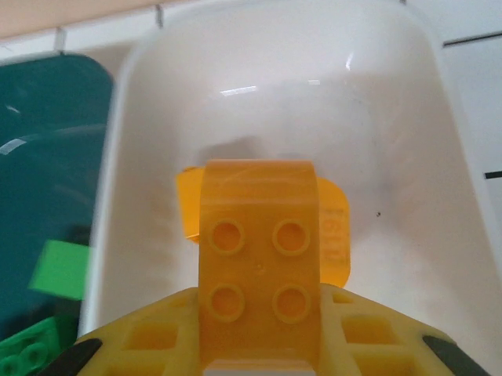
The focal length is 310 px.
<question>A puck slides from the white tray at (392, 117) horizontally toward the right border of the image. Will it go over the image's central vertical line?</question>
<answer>no</answer>
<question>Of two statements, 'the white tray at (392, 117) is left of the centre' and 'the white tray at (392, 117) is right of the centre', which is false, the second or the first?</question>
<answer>the first</answer>
